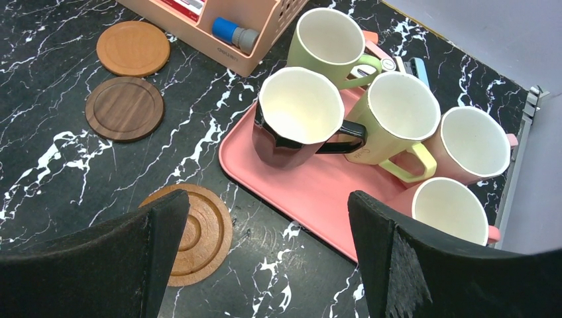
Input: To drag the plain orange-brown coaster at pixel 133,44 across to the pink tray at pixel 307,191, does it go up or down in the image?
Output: down
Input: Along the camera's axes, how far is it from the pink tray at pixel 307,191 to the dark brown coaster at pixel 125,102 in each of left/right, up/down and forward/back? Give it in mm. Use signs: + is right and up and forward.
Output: (-225, +111, -8)
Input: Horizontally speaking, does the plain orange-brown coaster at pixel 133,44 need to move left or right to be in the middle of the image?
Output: right
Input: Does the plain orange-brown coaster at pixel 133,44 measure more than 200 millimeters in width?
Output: no
